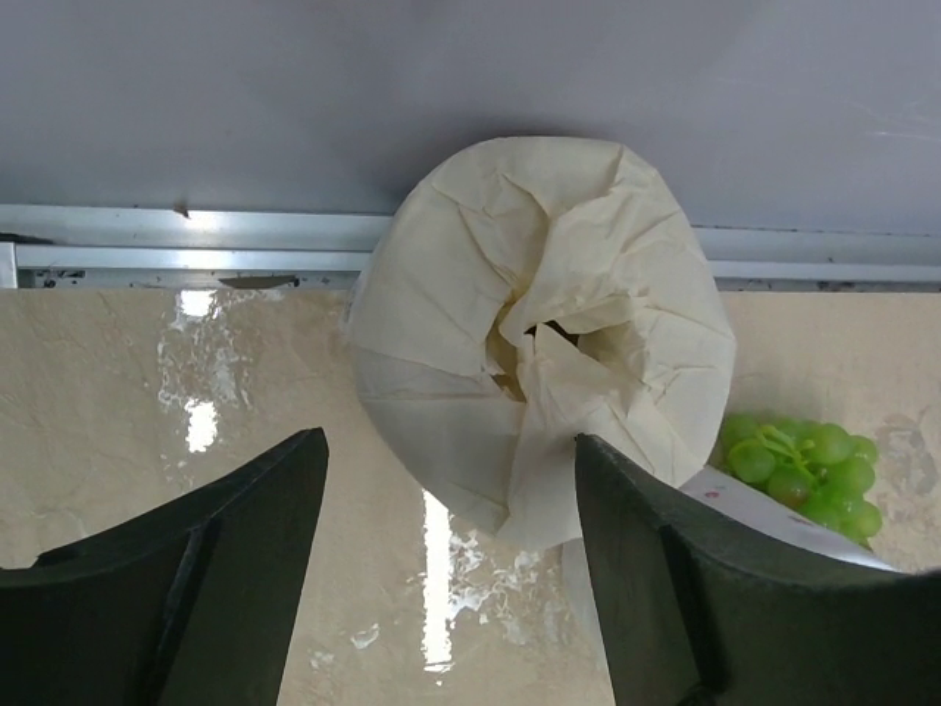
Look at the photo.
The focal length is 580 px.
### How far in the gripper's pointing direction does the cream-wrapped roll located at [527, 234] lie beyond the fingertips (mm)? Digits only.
49

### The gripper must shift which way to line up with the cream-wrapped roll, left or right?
right

